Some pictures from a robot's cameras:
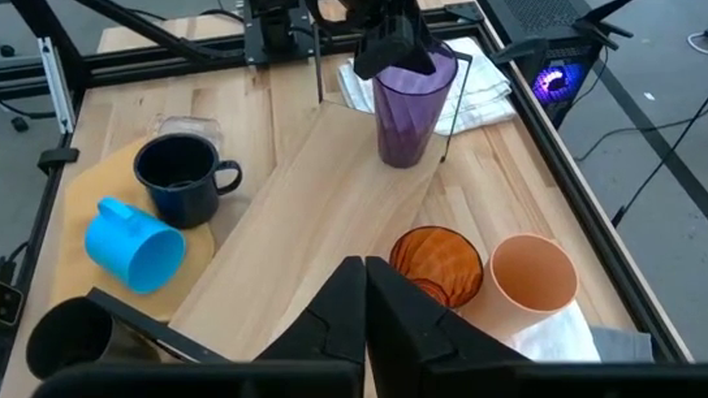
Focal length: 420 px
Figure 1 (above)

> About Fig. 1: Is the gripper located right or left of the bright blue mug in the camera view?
right
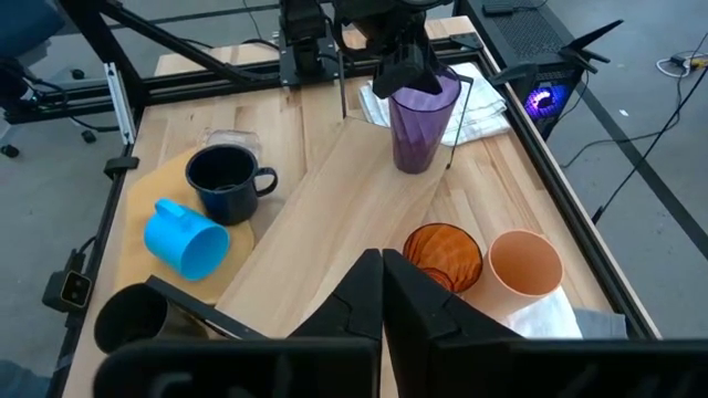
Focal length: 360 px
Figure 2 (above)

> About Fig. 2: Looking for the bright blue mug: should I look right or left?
left
